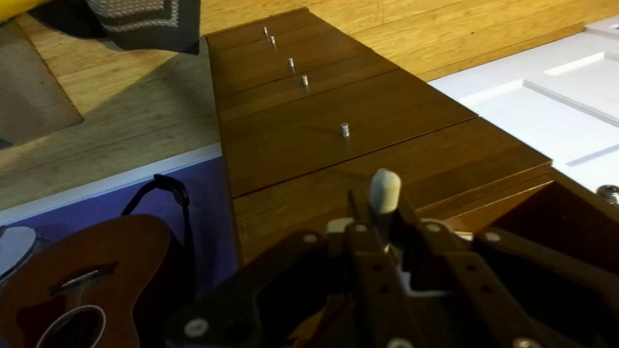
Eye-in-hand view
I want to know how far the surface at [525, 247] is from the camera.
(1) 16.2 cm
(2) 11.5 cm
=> (2) 11.5 cm
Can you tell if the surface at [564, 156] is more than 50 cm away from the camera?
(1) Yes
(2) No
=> (1) Yes
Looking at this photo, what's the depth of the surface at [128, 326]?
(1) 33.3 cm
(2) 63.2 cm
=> (2) 63.2 cm
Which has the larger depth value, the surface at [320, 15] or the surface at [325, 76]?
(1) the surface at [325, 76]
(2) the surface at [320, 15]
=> (2) the surface at [320, 15]
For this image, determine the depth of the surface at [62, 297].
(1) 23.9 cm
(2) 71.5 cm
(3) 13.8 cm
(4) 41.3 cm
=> (2) 71.5 cm
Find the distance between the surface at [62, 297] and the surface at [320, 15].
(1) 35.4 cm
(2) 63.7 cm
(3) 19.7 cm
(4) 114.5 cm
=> (4) 114.5 cm
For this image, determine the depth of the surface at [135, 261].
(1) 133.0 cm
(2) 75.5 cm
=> (2) 75.5 cm
